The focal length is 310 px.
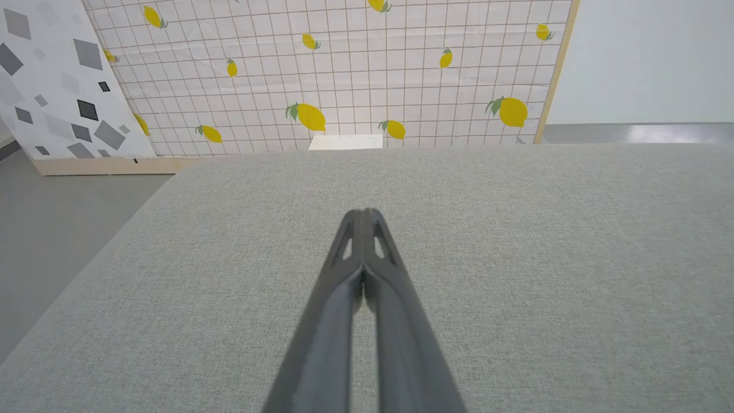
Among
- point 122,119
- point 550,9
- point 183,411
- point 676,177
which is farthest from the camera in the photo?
point 122,119

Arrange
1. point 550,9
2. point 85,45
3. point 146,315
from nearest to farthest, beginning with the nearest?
point 146,315, point 550,9, point 85,45

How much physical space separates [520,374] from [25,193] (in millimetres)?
1707

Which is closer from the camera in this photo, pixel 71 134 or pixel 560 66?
pixel 560 66

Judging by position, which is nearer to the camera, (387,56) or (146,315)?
(146,315)

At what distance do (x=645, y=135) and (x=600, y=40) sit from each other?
1.408 feet

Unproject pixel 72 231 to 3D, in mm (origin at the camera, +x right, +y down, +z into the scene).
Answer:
(-953, 82, 930)

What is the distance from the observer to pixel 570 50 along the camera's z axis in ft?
3.079

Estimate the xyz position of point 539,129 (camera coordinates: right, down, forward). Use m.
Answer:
(0.514, -0.232, 0.940)

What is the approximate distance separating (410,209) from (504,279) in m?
0.113

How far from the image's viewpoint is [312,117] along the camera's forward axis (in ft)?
3.082

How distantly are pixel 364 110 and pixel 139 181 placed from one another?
0.883 m

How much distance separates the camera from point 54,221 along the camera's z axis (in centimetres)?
97.1

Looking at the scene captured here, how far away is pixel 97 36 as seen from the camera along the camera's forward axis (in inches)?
31.20

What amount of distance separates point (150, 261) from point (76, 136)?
1133mm

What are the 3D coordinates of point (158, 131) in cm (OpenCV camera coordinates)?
(-70.3, -25.2, 99.4)

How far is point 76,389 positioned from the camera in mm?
206

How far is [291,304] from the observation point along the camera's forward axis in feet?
0.806

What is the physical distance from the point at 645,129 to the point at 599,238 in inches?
46.13

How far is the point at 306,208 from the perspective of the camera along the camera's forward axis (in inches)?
13.27

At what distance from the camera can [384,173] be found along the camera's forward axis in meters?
0.386

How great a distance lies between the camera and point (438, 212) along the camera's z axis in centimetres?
31.8

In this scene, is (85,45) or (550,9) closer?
(550,9)
